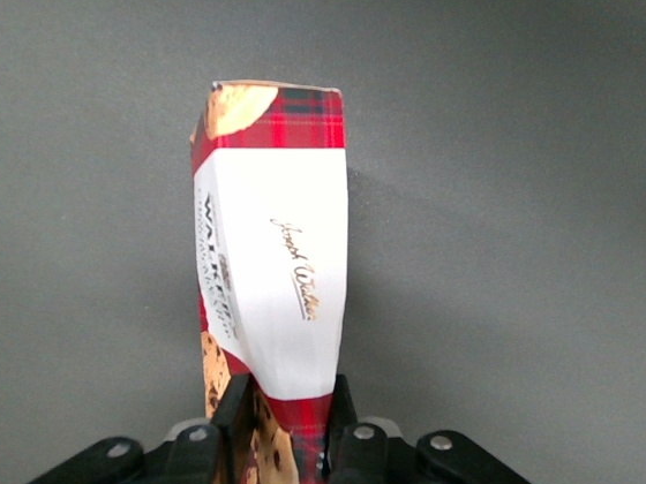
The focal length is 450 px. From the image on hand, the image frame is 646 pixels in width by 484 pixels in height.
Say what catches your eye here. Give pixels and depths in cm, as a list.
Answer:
- red cookie box (276, 254): 12.6 cm

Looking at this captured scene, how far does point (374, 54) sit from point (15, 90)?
0.572ft

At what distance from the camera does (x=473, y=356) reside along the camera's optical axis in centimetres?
21.9

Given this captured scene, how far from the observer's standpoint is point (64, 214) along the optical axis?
216 mm

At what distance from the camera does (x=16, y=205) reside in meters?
0.22

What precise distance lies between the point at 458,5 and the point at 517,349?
0.557ft

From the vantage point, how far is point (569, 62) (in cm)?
21.7

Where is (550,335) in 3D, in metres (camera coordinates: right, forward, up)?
(0.112, 0.219, -0.046)

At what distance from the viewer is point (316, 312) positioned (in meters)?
0.13

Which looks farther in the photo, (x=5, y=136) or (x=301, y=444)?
(x=5, y=136)

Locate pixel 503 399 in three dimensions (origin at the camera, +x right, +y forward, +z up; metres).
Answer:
(0.089, 0.220, -0.078)

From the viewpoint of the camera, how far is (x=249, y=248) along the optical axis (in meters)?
0.13

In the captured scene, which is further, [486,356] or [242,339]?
[486,356]

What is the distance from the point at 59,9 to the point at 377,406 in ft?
0.81

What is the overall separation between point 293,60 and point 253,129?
10.8 cm

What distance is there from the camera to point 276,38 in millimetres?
215

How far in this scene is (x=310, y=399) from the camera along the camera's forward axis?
0.13m
